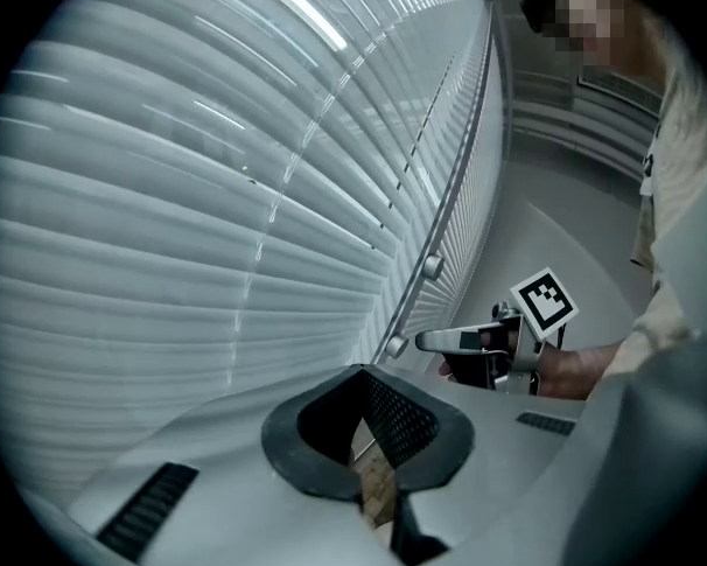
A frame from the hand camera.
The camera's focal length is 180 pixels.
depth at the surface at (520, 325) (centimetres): 14
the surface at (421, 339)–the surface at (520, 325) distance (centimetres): 12
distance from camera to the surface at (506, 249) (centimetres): 97
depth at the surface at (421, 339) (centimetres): 21
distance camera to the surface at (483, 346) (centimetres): 17
